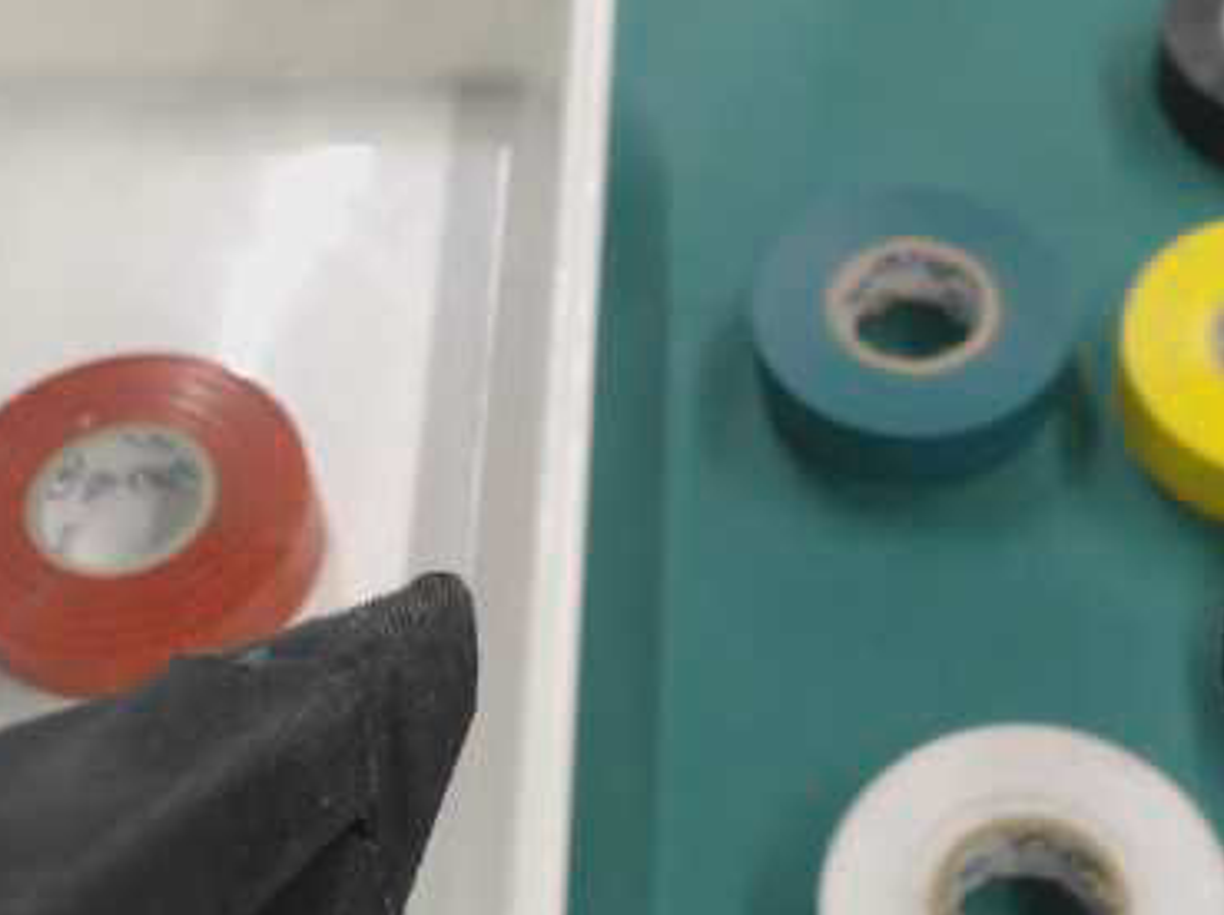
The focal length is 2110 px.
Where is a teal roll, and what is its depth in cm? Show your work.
Position in the image: (913, 313)
Edge pixels: (754, 334), (1073, 334)
Apparent size = 1073 − 754 = 319 px
Physical size ≈ 6.9 cm
Distance = focal length × physical size / apparent size = 2110 × 6.9 / 319 = 45.6 cm
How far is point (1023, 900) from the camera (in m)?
0.40
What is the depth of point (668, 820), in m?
0.42
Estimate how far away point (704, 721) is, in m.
0.43
